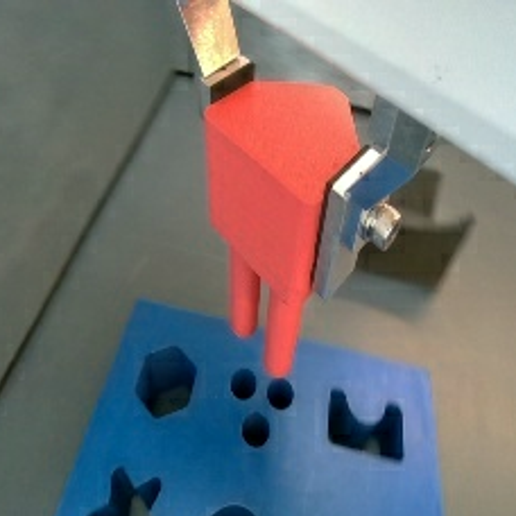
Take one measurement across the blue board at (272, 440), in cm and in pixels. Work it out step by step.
True size ≈ 23.3 cm
Endpoints: (84, 440), (435, 440)
Size in pixels = 435 - 84 = 351 px
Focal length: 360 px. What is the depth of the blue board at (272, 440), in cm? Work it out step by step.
Distance from the camera = focal length × true size / size in pixels = 360 × 23.3 / 351 = 23.9 cm
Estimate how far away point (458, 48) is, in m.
0.06
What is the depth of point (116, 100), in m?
0.43
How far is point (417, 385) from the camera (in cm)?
25.6
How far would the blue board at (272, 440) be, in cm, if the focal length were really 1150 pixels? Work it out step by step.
Distance from the camera = focal length × true size / size in pixels = 1150 × 23.3 / 351 = 76.3 cm
